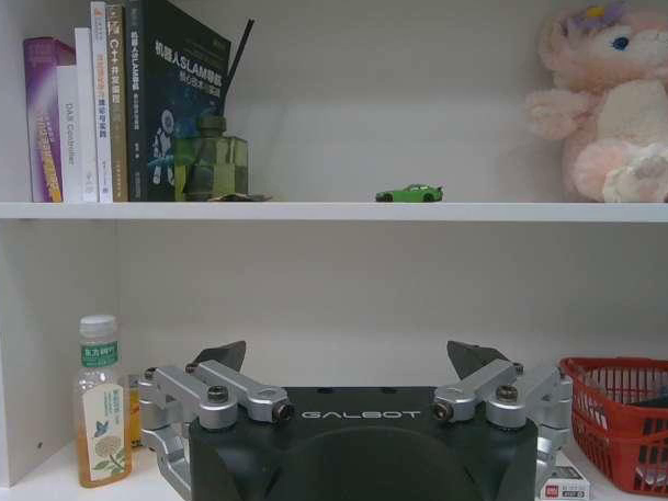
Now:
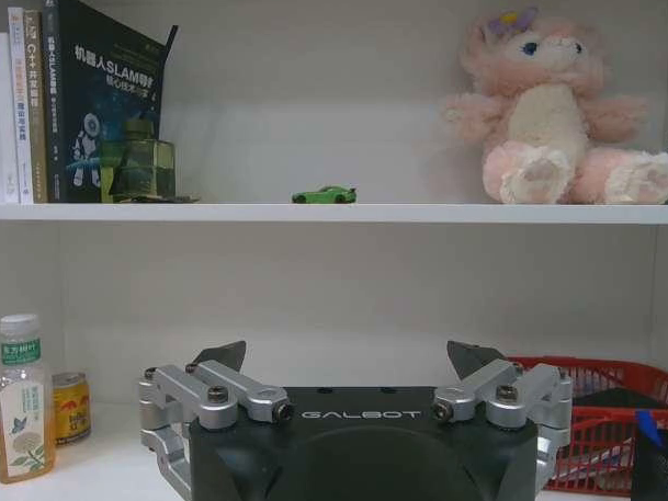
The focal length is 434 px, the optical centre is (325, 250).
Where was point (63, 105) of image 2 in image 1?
[144, 102]
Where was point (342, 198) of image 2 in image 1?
[430, 197]
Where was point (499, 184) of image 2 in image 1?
[601, 182]
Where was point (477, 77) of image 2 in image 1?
[560, 74]
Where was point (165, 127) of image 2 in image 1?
[228, 124]
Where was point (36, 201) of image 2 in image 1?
[116, 199]
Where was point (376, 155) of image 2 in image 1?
[447, 153]
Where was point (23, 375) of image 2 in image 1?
[103, 378]
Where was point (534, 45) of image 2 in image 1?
[626, 40]
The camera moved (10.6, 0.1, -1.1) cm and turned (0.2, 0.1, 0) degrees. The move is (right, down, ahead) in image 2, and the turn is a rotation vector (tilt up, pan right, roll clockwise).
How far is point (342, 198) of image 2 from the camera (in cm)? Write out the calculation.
Match in image 1: (430, 197)
Lens distortion: small
With the camera's turn undone = (430, 197) rotated by (-0.2, -0.1, 0) degrees = (429, 199)
Parallax in x = 429 - 342 = 87 px
Pixels from centre = 429 - 325 = 104 px
Depth = (focal length · move right - pixels from centre · move ahead) / parallax = (434 · 10.6 - 104 · (-1.1)) / 87 = (4600.4 - (-114.4)) / 87 = 4714.8 / 87 = 54.2 cm
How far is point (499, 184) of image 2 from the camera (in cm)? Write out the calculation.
Match in image 1: (601, 182)
Lens distortion: small
With the camera's turn undone = (601, 182) rotated by (-0.2, -0.1, 0) degrees = (600, 184)
Parallax in x = 600 - 499 = 101 px
Pixels from centre = 600 - 325 = 275 px
Depth = (focal length · move right - pixels from centre · move ahead) / parallax = (434 · 10.6 - 275 · (-1.1)) / 101 = (4600.4 - (-302.5)) / 101 = 4902.9 / 101 = 48.5 cm
